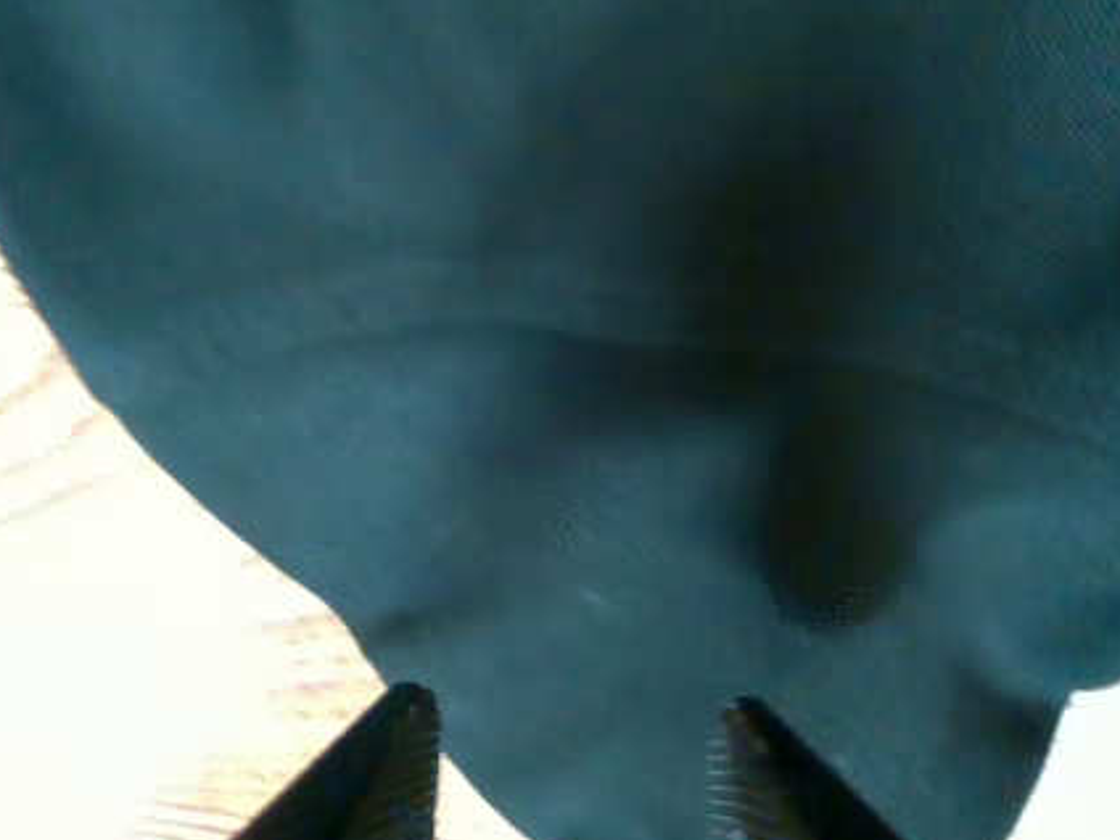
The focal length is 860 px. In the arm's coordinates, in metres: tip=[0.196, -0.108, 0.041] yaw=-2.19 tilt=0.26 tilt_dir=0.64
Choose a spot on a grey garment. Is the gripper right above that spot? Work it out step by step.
Grey garment: pixel (764, 323)
Spot straight below the gripper: (651, 526)
Gap right in the image ≈ 0.016 m
Gap up in the image ≈ 0.035 m
Image right, in the arm's axes = (cos(yaw), sin(yaw)) = (cos(-2.19), sin(-2.19)) = (-0.580, -0.814)
Image up, in the arm's axes = (-sin(yaw), cos(yaw)) = (0.814, -0.580)
Move = gap right × image right + gap up × image up = 0.016 × (-0.580, -0.814) + 0.035 × (0.814, -0.580) = (0.019, -0.033) m
Target = tip + move = (0.196, -0.108) + (0.019, -0.033) = (0.215, -0.141) m
Distance to move = √(0.019² + (-0.033)²) = 0.038 m
Lined up (within 0.02 m)? 0.038 ≥ 0.02, so no
